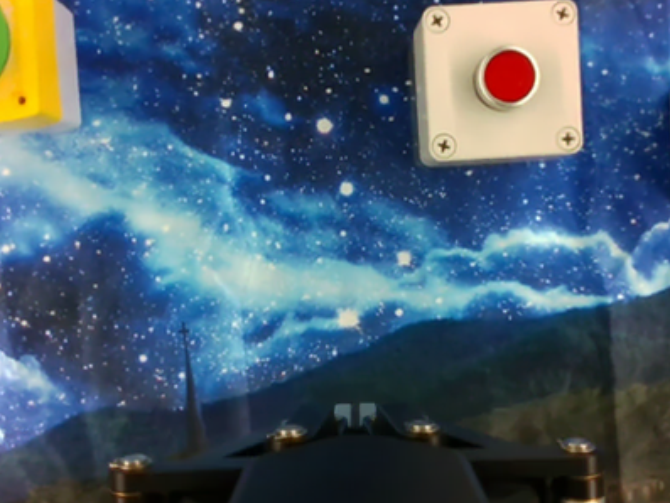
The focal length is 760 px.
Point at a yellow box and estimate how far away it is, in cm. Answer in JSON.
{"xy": [29, 102], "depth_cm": 37.8}
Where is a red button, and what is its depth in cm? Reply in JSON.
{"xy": [507, 71], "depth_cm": 35.4}
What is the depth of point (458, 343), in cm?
45.1
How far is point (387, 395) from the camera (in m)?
0.45
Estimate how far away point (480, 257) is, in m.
0.45
